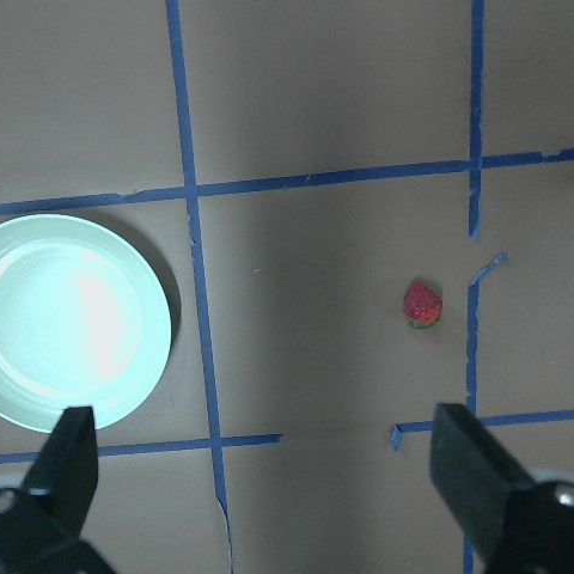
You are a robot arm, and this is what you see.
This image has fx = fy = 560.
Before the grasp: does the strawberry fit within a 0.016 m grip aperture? No
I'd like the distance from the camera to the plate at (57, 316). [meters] 0.496 m
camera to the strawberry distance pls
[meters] 0.469 m
